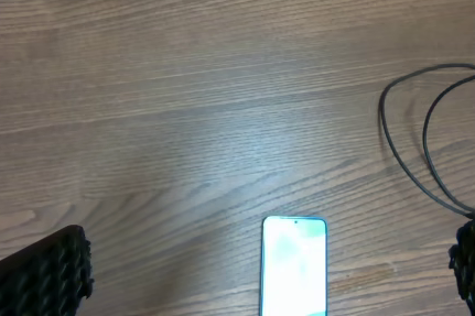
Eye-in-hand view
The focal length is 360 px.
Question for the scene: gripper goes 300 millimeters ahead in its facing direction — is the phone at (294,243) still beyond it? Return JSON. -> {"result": false}
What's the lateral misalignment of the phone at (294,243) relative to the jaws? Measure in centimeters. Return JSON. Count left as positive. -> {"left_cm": -3.8}
